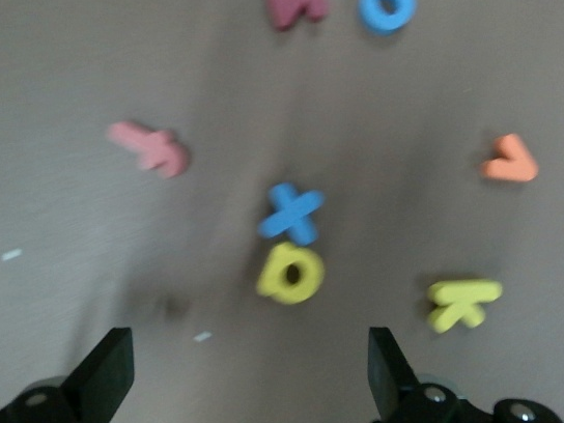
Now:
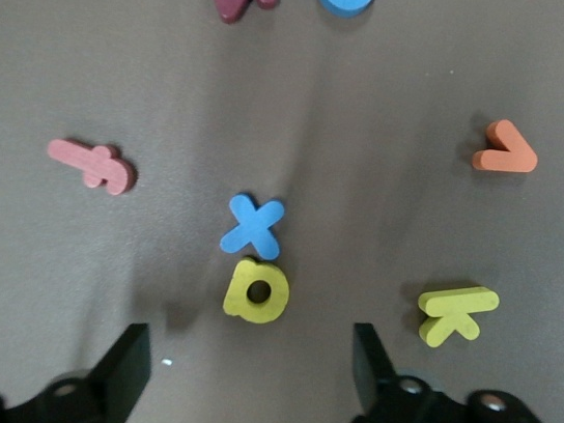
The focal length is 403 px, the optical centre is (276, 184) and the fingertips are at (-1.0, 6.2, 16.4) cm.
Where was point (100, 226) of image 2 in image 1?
[149, 206]
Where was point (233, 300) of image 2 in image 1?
[268, 281]
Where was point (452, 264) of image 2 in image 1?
[460, 258]
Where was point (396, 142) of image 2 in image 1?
[418, 147]
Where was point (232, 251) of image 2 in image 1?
[272, 235]
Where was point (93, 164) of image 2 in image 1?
[149, 149]
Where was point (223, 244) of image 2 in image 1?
[264, 227]
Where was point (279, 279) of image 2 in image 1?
[311, 264]
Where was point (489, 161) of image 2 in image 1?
[496, 169]
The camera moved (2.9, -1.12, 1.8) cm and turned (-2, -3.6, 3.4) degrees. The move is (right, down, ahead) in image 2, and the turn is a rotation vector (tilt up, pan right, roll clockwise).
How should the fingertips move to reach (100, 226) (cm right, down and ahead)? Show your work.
Same point in image 1: (149, 206)
Lens distortion: small
Without the rotation = (149, 206) rotated by (2, 3.6, -3.4) degrees = (178, 198)
Parallax in x = 178 - 100 = 78 px
Pixels from centre = 178 - 276 = -98 px
Depth = (focal length * move right - pixels from centre * move ahead) / parallax = (403 * 2.9 - (-98) * 1.8) / 78 = (1168.7 - (-176.4)) / 78 = 1345.1 / 78 = 17.2 cm
Right of the camera = (x - centre x) * depth / focal length = (100 - 276) * 17.2 / 403 = -7.5 cm
Down from the camera = (y - centre y) * depth / focal length = (226 - 184) * 17.2 / 403 = 1.8 cm
Offset = (right, down, depth) - fingertips = (-7.5, 1.8, 17.2) - (-1.0, 6.2, 16.4) = (-6.5, -4.4, 0.8) cm
If I closed now, would that point be between the fingertips? no
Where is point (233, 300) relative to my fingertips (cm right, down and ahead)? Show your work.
Same point in image 1: (268, 281)
Lens distortion: small
Without the rotation = (268, 281) rotated by (2, 3.6, -3.4) degrees = (299, 266)
Parallax in x = 299 - 233 = 66 px
Pixels from centre = 299 - 276 = 23 px
Depth = (focal length * move right - pixels from centre * move ahead) / parallax = (403 * 2.9 - 23 * 1.8) / 66 = (1168.7 - 41.4) / 66 = 1127.3 / 66 = 17.1 cm
Right of the camera = (x - centre x) * depth / focal length = (233 - 276) * 17.1 / 403 = -1.8 cm
Down from the camera = (y - centre y) * depth / focal length = (300 - 184) * 17.1 / 403 = 4.9 cm
Offset = (right, down, depth) - fingertips = (-1.8, 4.9, 17.1) - (-1.0, 6.2, 16.4) = (-0.8, -1.3, 0.7) cm
If I closed now, would that point be between the fingertips? maybe
